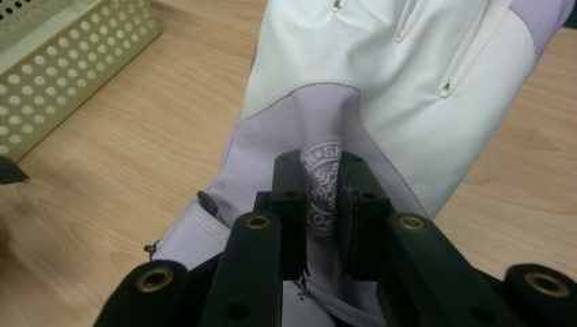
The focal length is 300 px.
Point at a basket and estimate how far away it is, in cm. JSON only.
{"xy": [71, 40], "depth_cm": 32.0}
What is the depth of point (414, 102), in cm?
11.9
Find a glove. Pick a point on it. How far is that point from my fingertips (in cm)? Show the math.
Where the fingertips would meet: pixel (311, 180), depth: about 11.2 cm
Glove: pixel (387, 78), depth: about 11.4 cm
Forward = object depth - fingertip depth = 11.4 - 11.2 = 0.2 cm
Right of the fingertips: about 3.0 cm
Down from the fingertips: about -3.9 cm
Total distance = sqrt(forward^2 + right^2 + down^2) = sqrt(0.2^2 + 3.0^2 + (-3.9)^2) = 4.9 cm
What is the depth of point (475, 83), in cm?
11.5
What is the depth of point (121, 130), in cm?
33.5
